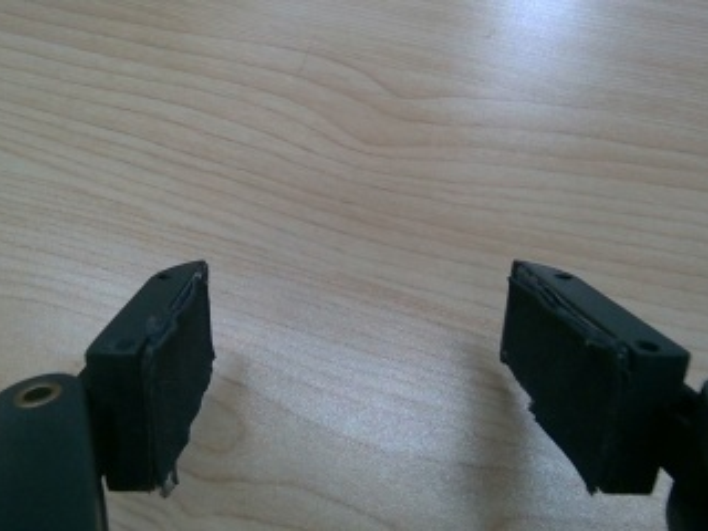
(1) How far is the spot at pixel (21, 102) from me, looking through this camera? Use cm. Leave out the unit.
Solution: 16
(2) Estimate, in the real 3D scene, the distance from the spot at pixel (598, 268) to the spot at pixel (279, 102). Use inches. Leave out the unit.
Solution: 4
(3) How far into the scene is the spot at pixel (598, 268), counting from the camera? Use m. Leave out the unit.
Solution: 0.13
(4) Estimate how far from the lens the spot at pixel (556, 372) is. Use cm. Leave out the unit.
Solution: 8
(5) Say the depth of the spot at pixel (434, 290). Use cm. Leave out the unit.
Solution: 13
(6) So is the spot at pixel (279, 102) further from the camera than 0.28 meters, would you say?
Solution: No
